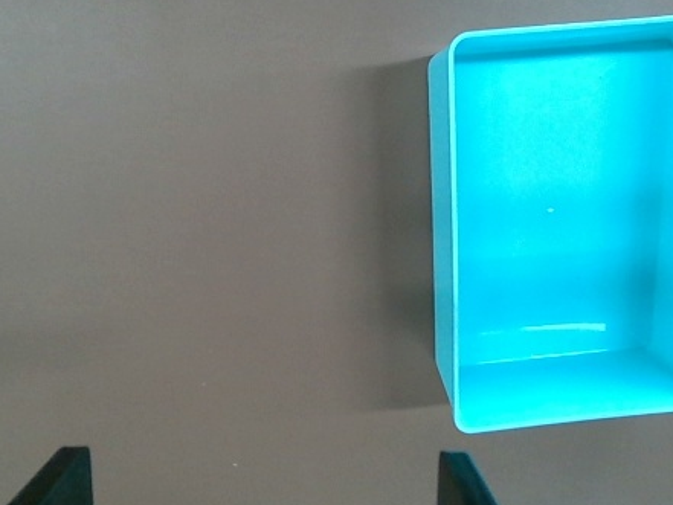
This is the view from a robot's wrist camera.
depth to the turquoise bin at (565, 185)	557 millimeters.
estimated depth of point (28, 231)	520 millimeters.
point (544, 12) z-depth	514 millimeters.
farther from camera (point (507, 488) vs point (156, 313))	Point (507, 488).
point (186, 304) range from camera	551 millimeters.
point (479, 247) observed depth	566 millimeters.
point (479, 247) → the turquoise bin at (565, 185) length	97 millimeters.
